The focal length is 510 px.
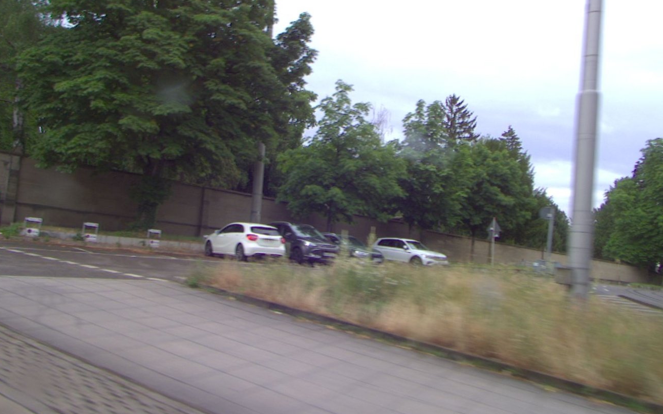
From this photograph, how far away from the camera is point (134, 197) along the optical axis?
835 inches

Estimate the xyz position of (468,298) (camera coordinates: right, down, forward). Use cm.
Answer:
(247, 159, 911)

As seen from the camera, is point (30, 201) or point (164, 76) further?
point (30, 201)

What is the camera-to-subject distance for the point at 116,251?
16.8 metres

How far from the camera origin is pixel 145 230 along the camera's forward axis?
21.1 m

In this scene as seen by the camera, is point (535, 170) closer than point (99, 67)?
No

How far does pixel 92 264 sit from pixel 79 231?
31.0 ft

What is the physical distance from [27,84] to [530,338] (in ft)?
71.6

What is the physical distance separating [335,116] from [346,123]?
697 mm

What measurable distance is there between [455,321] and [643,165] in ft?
240

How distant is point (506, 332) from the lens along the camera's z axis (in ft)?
22.4

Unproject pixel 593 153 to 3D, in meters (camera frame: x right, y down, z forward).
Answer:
(5.10, -1.00, 9.95)

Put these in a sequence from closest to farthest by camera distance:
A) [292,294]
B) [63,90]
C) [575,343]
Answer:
[575,343]
[292,294]
[63,90]

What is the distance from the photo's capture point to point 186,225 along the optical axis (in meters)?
25.7

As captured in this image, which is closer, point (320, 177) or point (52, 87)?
point (52, 87)

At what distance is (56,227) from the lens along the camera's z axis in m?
20.0

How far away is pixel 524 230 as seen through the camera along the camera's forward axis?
43.7m

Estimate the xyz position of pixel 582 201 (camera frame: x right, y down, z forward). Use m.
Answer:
(4.88, -0.10, 9.90)

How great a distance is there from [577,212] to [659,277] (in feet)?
227

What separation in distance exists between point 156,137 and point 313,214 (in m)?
13.0

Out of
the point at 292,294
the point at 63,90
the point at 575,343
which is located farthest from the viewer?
the point at 63,90

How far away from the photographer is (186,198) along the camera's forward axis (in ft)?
84.4

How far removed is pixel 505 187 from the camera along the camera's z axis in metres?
34.4
